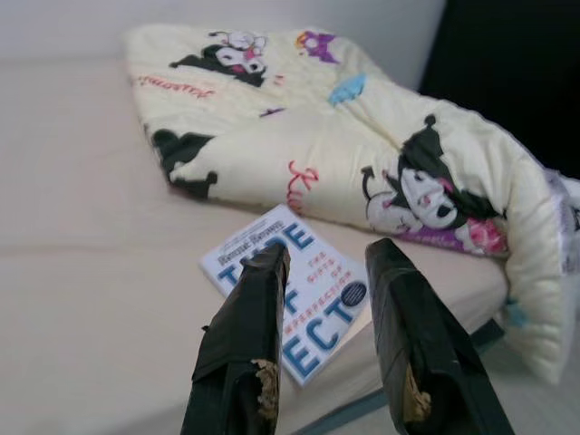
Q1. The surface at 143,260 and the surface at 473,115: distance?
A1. approx. 0.51 m

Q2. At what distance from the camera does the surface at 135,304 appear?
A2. approx. 0.43 m

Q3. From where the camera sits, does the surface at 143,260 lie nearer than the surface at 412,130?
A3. yes

